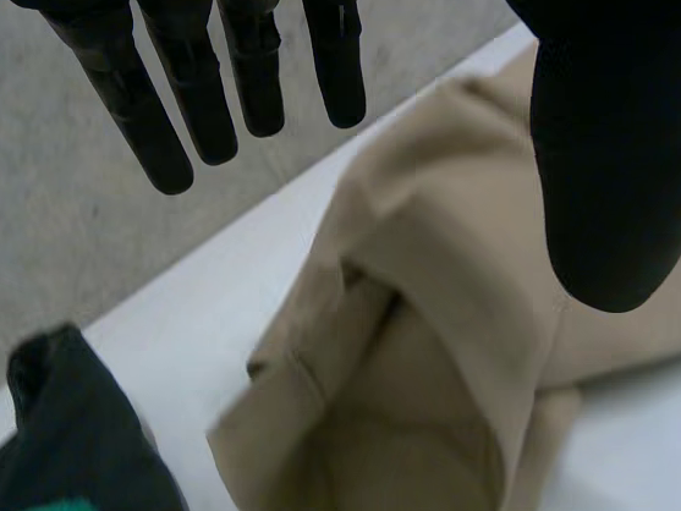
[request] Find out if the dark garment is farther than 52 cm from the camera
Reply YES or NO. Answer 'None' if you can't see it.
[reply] NO.
